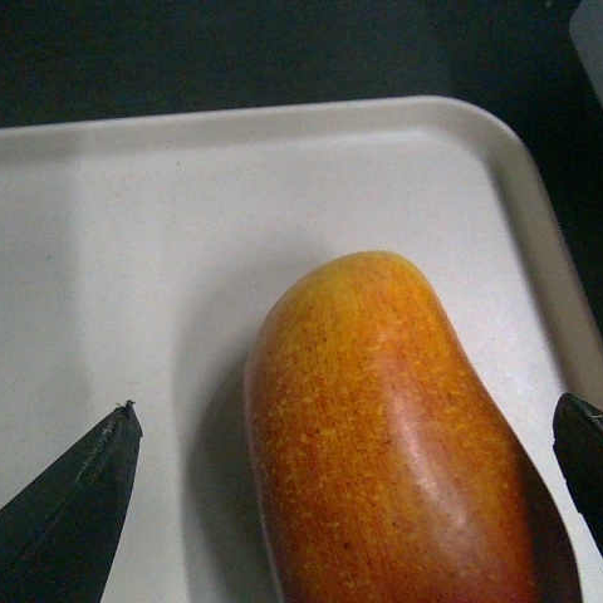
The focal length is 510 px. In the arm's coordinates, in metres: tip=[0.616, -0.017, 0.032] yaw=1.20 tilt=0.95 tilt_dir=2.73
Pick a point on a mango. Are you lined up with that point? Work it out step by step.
Mango: at (393, 440)
Spot straight below the gripper: (343, 426)
Gap right in the image ≈ 0.008 m
Gap up in the image ≈ -0.004 m
Image right, in the arm's axes = (cos(yaw), sin(yaw)) = (cos(1.20), sin(1.20)) = (0.362, 0.932)
Image up, in the arm's axes = (-sin(yaw), cos(yaw)) = (-0.932, 0.362)
Move = gap right · image right + gap up · image up = 0.008 · (0.362, 0.932) + (-0.004) · (-0.932, 0.362) = (0.007, 0.006) m
New position = tip + move = (0.616, -0.017) + (0.007, 0.006) = (0.623, -0.011) m
Length of the move = √(0.007² + 0.006²) = 0.009 m
Lined up (within 0.02 m)? 0.009 < 0.02, so yes
